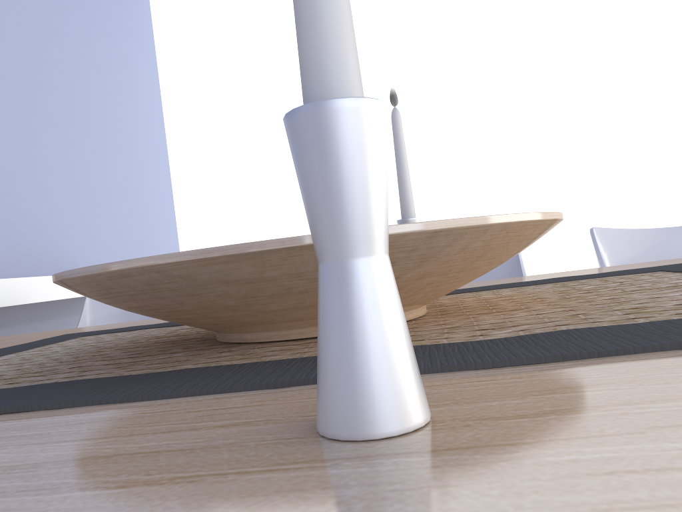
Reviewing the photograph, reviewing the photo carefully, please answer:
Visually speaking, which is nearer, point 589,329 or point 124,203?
point 589,329

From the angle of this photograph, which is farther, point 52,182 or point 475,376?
point 52,182

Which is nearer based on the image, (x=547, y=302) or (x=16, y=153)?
(x=547, y=302)

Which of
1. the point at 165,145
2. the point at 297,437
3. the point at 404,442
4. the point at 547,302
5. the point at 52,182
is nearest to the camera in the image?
the point at 404,442

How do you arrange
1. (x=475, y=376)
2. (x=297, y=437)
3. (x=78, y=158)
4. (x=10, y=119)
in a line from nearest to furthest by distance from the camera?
(x=297, y=437) < (x=475, y=376) < (x=10, y=119) < (x=78, y=158)

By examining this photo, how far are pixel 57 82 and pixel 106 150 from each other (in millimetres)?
388

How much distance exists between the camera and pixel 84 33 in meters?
2.63

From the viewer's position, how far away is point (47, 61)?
91.9 inches

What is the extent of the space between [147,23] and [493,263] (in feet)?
10.9

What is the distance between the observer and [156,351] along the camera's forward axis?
566mm

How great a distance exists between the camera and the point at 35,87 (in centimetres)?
224

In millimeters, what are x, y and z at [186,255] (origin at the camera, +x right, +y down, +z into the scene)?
(-100, 0, 382)

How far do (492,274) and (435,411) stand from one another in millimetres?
1113

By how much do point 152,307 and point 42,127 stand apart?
211 cm

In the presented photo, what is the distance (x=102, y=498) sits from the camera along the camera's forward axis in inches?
7.3

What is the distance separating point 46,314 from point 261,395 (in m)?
2.10

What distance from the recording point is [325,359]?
222 millimetres

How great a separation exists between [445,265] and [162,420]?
24cm

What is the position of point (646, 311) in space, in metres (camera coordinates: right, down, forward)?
(0.22, 0.04, 0.43)

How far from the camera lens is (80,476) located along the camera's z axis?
0.21 metres

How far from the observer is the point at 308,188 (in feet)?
0.73

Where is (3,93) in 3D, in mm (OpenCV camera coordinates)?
(-1177, -566, 2060)

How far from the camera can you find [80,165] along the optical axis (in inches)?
97.4
